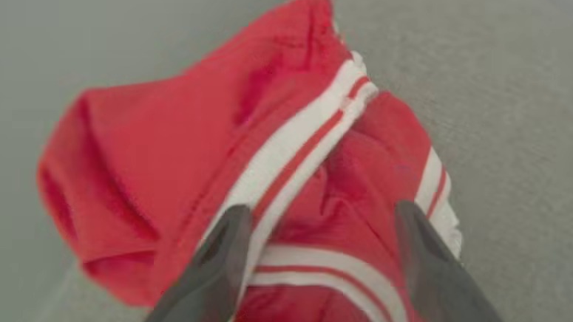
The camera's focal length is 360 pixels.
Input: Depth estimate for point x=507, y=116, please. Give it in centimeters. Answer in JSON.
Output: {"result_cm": 16.5}
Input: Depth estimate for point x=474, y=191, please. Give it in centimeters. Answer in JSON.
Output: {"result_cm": 15.6}
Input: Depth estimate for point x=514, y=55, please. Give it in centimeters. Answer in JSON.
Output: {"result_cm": 17.7}
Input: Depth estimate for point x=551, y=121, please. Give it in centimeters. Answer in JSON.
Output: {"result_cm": 16.0}
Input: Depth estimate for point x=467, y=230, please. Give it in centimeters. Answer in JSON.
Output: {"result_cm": 15.1}
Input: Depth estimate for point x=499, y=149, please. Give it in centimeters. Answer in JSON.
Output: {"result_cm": 16.0}
